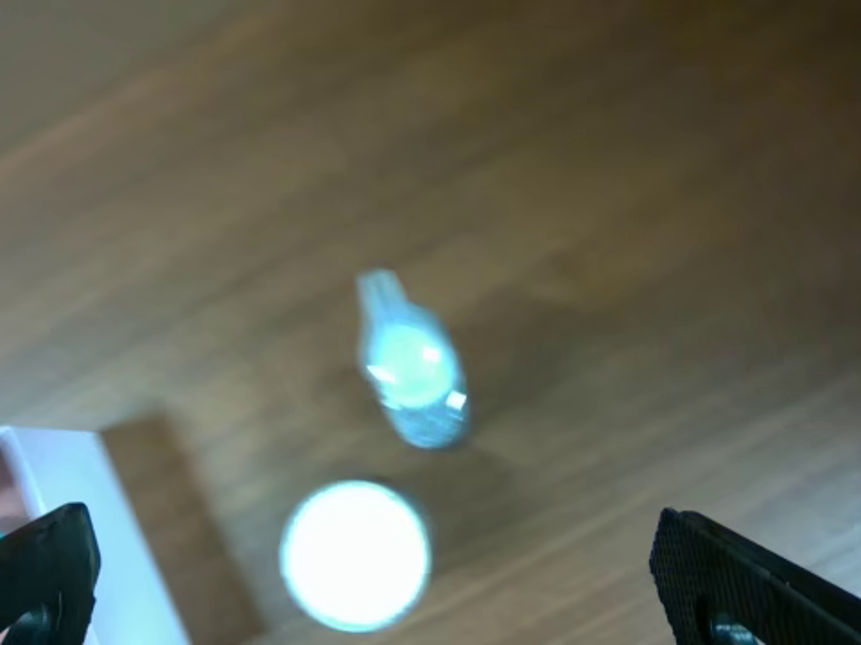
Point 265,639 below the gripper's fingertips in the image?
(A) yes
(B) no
(A)
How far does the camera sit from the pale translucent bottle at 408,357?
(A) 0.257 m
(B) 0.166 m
(A)
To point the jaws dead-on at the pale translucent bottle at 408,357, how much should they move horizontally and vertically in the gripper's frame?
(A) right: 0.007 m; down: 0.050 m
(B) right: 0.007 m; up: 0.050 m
(A)
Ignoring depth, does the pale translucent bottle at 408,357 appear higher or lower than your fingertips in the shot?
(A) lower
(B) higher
(B)
